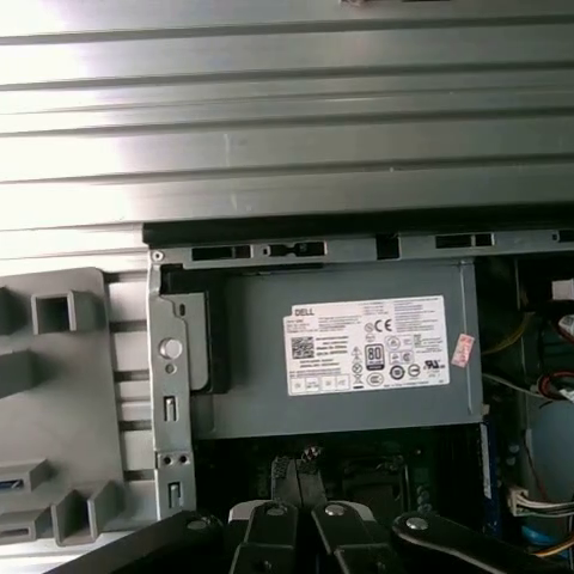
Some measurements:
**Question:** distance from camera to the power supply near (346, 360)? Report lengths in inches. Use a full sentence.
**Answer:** The power supply near (346, 360) appears at a camera distance of 8.8 inches.

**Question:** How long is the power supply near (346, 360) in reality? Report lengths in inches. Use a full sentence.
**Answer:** Lengthwise, the power supply near (346, 360) comes in at around 4.5 inches.

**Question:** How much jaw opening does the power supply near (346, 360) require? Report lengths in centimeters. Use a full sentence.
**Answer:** The real-world width of the power supply near (346, 360) is close to 7.8 centimeters.

